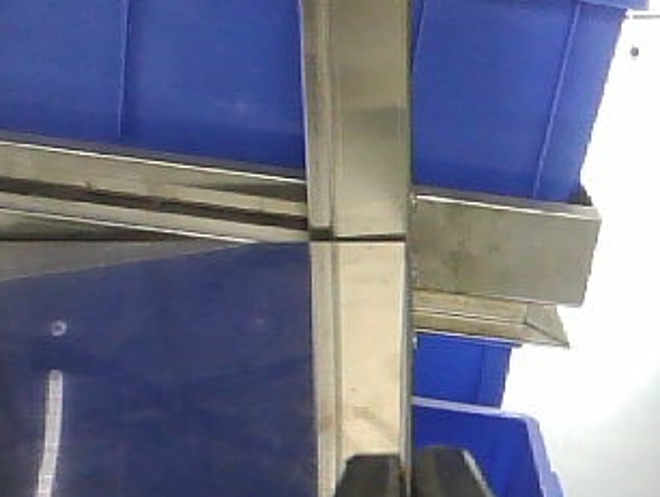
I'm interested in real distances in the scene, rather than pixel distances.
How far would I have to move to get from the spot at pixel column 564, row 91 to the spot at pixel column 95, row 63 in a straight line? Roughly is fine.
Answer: About 13 in
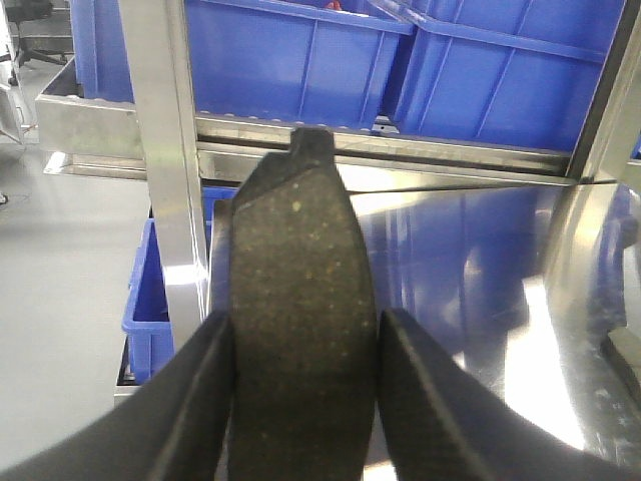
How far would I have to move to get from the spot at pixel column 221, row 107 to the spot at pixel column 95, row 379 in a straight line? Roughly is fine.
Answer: About 40 in
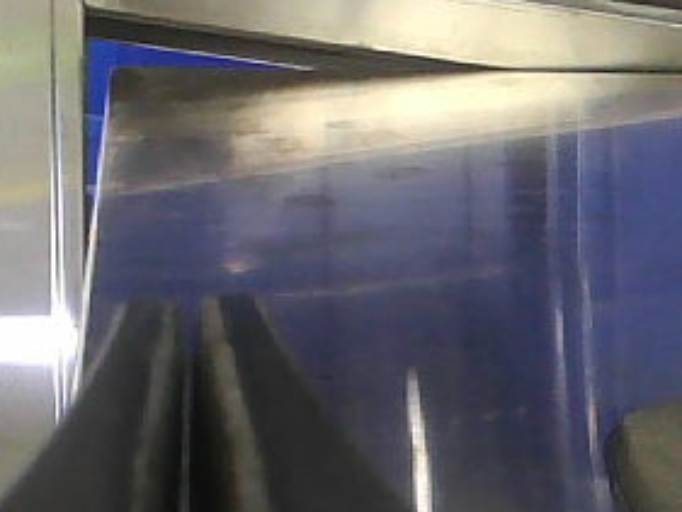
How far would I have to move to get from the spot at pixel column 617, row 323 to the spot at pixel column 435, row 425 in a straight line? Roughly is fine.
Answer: About 4 in
